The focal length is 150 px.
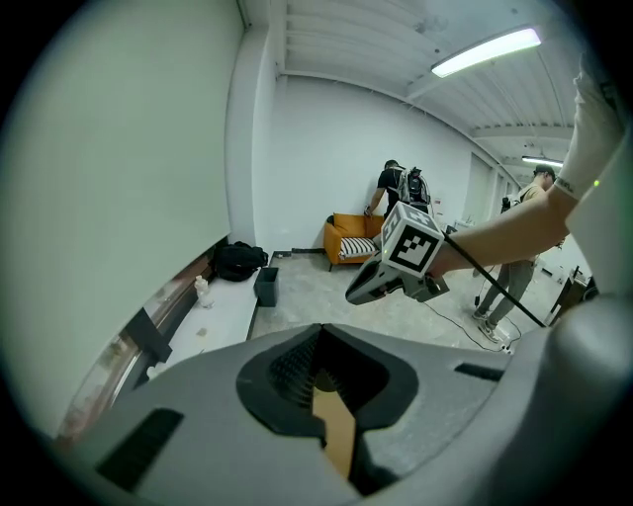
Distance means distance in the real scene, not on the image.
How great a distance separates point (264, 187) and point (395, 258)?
1726mm

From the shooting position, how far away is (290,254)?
8.063 feet

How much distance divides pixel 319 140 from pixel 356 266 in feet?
6.415

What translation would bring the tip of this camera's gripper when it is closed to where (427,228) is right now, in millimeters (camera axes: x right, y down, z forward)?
(127, -82, 48)

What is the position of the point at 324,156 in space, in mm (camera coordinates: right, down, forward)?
(111, -1398, 1961)

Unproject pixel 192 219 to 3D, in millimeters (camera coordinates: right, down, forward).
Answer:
(-657, -170, 644)

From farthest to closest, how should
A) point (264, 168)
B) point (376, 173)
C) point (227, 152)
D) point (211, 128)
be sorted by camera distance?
point (376, 173), point (264, 168), point (227, 152), point (211, 128)

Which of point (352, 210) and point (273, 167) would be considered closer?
point (273, 167)

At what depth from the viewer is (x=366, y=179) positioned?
2175mm

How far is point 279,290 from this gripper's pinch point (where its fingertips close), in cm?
161.9

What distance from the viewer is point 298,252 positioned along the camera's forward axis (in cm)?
249.8

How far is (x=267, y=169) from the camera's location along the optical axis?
68.74 inches

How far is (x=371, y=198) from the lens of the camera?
2.305 metres

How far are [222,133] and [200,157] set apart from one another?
0.361 metres

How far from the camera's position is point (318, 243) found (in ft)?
8.183

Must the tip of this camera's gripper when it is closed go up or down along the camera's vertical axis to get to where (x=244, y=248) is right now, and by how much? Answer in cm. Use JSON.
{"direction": "up", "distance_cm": 7.9}

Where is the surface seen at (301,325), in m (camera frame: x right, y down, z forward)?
(-0.138, 0.633, 1.202)

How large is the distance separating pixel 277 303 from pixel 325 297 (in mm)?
508

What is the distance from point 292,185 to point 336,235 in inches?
39.36

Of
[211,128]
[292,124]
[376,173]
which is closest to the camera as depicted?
[211,128]

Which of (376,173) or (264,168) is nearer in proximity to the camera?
(264,168)

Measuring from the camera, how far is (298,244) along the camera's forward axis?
243.9cm

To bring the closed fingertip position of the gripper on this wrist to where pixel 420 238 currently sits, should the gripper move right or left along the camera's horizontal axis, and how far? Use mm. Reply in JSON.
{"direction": "right", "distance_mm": 121}

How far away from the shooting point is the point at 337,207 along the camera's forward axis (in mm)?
2292

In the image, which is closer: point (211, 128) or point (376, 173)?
point (211, 128)

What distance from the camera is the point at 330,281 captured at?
6.071 ft

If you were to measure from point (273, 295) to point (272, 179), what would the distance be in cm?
161.2
